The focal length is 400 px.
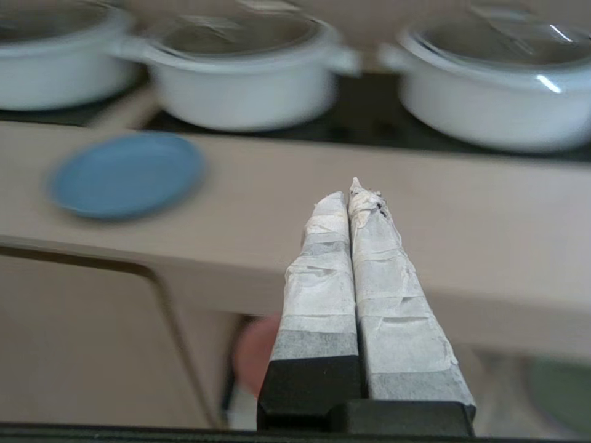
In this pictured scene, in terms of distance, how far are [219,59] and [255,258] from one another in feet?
1.075

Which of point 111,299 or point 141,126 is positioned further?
point 141,126

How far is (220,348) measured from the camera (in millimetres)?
743

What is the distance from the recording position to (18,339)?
26.07 inches

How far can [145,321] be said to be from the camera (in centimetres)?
53.8

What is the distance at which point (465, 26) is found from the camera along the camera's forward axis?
73.0 cm

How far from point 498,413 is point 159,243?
68.7cm

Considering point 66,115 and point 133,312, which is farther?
point 66,115

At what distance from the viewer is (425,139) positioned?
64.1 cm

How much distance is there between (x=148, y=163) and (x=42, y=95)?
308mm

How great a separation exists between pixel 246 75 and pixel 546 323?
51.4cm

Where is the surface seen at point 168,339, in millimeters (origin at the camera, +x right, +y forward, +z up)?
(-175, 557, -163)

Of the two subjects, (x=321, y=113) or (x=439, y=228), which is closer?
(x=439, y=228)

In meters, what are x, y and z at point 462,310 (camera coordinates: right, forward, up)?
(0.178, 0.411, -0.094)

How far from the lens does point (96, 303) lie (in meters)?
0.533

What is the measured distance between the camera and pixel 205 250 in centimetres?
46.3

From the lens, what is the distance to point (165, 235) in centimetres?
48.6

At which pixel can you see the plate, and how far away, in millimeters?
(127, 175), 585 millimeters
